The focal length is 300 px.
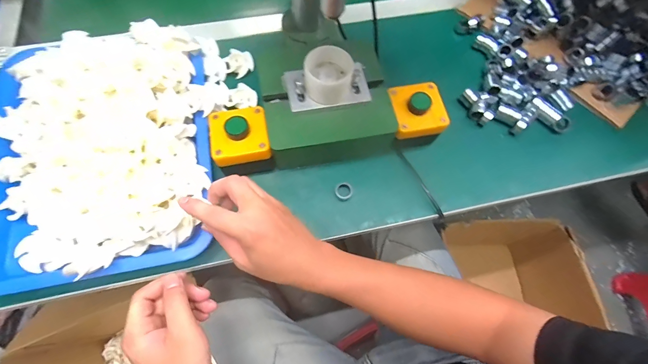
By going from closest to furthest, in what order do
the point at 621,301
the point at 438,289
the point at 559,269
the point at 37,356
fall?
1. the point at 438,289
2. the point at 37,356
3. the point at 559,269
4. the point at 621,301

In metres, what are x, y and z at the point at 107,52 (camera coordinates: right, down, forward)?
(-0.271, -0.163, 0.383)

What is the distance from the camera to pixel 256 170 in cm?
40.2

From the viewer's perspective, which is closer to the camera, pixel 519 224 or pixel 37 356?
pixel 37 356

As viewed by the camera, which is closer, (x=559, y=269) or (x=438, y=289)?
(x=438, y=289)

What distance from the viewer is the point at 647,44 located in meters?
0.445

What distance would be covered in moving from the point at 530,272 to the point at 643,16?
0.715 metres

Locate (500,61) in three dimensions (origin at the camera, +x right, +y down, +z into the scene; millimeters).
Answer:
(273, -187, 472)

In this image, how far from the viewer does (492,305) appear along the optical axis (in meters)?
0.305

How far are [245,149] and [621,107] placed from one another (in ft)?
1.807

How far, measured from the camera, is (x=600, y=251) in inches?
45.21

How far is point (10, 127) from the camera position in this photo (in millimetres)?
374

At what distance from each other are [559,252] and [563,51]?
614 millimetres

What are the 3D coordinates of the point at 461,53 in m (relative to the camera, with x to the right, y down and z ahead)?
(0.228, -0.214, 0.506)

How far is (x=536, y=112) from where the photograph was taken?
44.9 centimetres

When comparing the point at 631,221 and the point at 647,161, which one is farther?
the point at 631,221

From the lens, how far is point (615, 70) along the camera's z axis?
1.496 feet

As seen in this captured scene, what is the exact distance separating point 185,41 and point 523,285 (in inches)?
43.63

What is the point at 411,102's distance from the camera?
1.267 ft

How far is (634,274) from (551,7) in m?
1.086

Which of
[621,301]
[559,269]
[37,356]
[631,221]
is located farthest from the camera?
[631,221]

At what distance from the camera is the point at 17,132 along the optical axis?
376 mm

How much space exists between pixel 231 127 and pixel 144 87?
12.5cm
